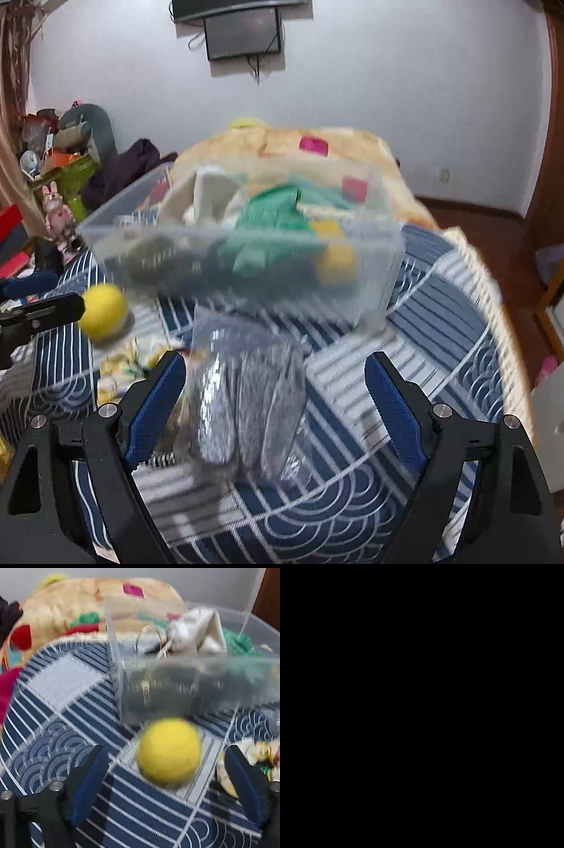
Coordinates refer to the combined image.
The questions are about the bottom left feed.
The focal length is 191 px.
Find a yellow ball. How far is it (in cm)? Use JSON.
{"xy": [168, 753], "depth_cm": 12.5}
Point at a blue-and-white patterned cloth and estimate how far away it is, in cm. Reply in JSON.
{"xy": [153, 821], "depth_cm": 11.6}
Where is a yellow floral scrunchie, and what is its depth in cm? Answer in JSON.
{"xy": [274, 766], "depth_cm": 14.3}
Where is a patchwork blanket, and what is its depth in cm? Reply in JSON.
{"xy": [92, 598], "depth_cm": 57.2}
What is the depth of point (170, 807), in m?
0.13
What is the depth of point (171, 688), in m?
0.15
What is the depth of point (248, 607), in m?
2.05
